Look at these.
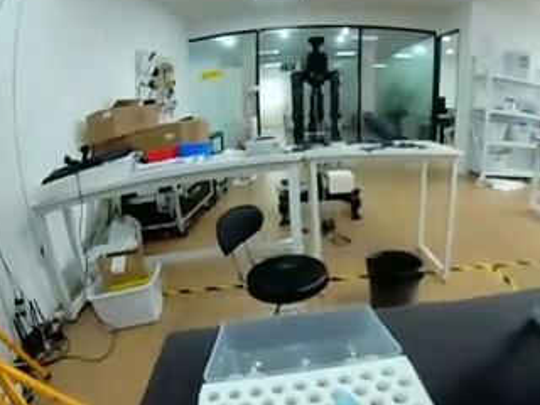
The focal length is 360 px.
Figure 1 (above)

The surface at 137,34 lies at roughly 11.9 ft from the camera.
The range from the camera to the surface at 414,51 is 17.0 ft.
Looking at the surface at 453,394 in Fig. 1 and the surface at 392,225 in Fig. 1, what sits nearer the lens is the surface at 453,394 in Fig. 1.
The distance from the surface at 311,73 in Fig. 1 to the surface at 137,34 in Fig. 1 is 7.3 ft.
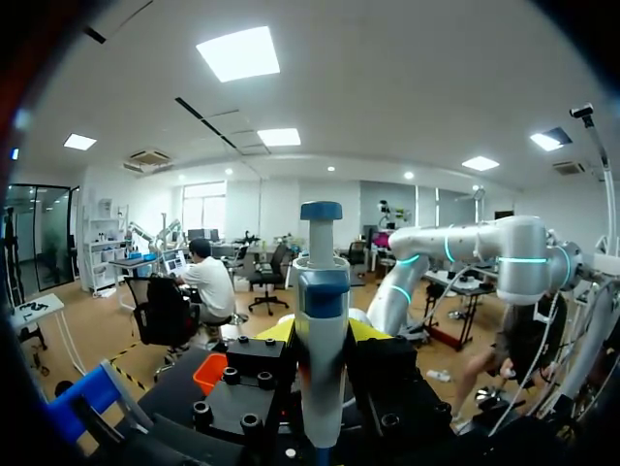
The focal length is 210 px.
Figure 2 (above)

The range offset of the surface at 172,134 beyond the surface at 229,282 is 1.2 ft.
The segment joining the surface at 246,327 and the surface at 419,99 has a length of 10.8 ft.
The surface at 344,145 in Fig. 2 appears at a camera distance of 10.5 ft.
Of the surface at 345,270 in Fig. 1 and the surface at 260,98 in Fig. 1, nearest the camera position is the surface at 345,270 in Fig. 1.
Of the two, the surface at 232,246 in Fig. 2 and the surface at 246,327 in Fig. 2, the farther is the surface at 232,246 in Fig. 2.
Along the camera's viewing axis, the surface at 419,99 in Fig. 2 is 5.2 ft out.
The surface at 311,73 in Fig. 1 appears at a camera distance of 9.5 ft.
